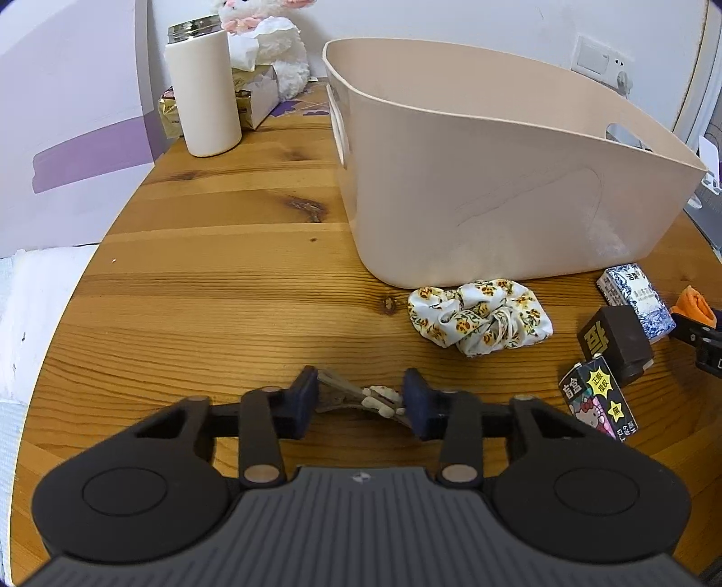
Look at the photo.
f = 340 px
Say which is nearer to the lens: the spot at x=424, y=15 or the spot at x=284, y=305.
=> The spot at x=284, y=305
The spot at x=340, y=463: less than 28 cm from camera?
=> Yes
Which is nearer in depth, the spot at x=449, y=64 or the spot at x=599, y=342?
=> The spot at x=599, y=342
